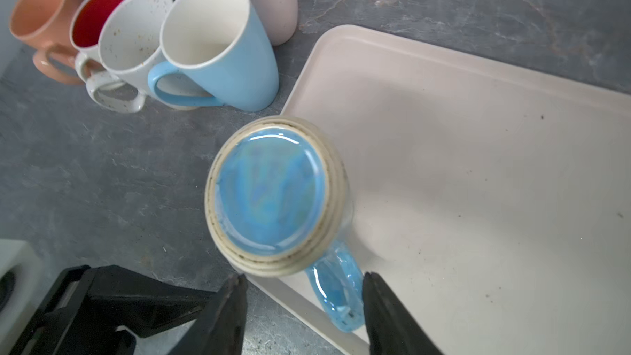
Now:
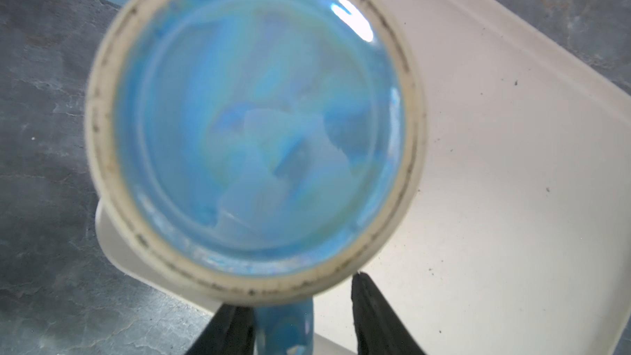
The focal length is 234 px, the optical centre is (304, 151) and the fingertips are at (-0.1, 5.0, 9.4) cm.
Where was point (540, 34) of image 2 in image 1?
[548, 75]
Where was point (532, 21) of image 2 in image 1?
[545, 67]
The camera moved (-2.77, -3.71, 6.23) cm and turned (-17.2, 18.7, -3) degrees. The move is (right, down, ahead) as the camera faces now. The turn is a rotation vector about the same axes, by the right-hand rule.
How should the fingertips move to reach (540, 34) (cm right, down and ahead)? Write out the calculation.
Match in image 1: (548, 75)
Lens distortion: small
With the camera's turn undone = (548, 75) rotated by (17.2, -18.7, 3) degrees = (449, 28)
Shift in x = 449 - 540 = -91 px
Pixels from centre = 449 - 304 = 145 px
Depth = (focal length * move right - pixels from centre * move ahead) / shift = (234 * (-2.77) - 145 * 6.23) / (-91) = (-648.18 - 903.35) / (-91) = -1551.53 / (-91) = 17.0 cm
Right of the camera ~ 17.2 cm
Down from the camera ~ -8.0 cm
From the fingertips = (right, down, depth) - fingertips = (17.2, -8.0, 17.0) - (-0.1, 5.0, 9.4) = (17.3, -13.0, 7.6) cm
Between the fingers? no
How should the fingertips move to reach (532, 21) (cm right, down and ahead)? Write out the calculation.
Match in image 1: (545, 67)
Lens distortion: small
With the camera's turn undone = (545, 67) rotated by (17.2, -18.7, 3) degrees = (449, 19)
Shift in x = 449 - 532 = -83 px
Pixels from centre = 449 - 304 = 145 px
Depth = (focal length * move right - pixels from centre * move ahead) / shift = (234 * (-2.77) - 145 * 6.23) / (-83) = (-648.18 - 903.35) / (-83) = -1551.53 / (-83) = 18.7 cm
Right of the camera ~ 18.3 cm
Down from the camera ~ -9.8 cm
From the fingertips = (right, down, depth) - fingertips = (18.3, -9.8, 18.7) - (-0.1, 5.0, 9.4) = (18.4, -14.8, 9.3) cm
Between the fingers? no
